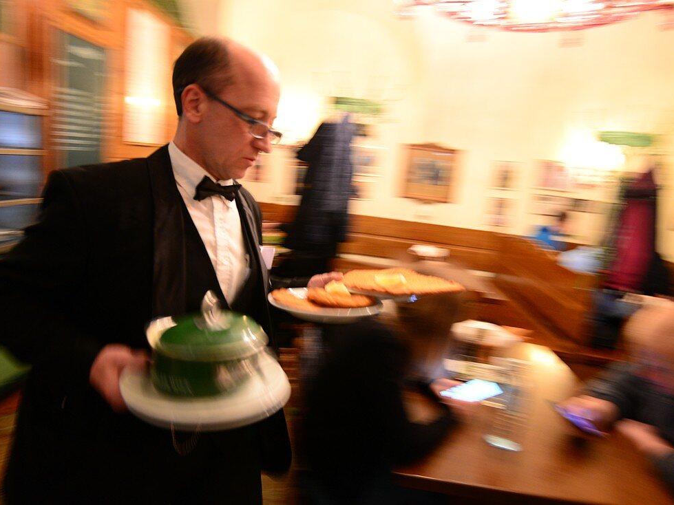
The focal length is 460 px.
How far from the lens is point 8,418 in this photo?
10.4 feet

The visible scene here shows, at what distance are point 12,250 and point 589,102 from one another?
727cm

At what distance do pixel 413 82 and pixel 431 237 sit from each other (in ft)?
7.75

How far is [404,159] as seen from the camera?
7.09 metres

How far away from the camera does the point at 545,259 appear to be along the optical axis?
4365 mm

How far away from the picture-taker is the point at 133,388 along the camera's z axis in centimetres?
88

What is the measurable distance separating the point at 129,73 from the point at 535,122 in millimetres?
5456

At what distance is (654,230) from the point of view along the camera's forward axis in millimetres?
4672

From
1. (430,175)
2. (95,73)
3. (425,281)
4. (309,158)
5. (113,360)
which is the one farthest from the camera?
(430,175)

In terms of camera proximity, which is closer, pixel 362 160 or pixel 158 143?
pixel 158 143

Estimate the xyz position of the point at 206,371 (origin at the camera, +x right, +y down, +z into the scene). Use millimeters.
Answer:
(-244, 221, 852)

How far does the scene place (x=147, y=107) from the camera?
4854mm

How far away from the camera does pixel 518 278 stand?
5350mm

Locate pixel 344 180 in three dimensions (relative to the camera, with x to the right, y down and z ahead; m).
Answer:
(0.07, -0.70, 4.45)

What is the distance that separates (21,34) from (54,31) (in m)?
0.23

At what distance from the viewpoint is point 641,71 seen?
20.5 ft

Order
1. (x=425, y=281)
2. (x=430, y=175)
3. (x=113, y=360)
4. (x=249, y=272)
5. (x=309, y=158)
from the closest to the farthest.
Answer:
(x=113, y=360), (x=249, y=272), (x=425, y=281), (x=309, y=158), (x=430, y=175)

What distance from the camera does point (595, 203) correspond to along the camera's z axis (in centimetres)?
649

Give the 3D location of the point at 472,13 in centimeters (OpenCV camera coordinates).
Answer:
(112, -198, 381)

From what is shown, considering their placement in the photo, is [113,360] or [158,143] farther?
[158,143]

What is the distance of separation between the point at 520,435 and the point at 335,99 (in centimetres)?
524

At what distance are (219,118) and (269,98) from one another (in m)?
0.15

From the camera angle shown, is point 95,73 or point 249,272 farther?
point 95,73
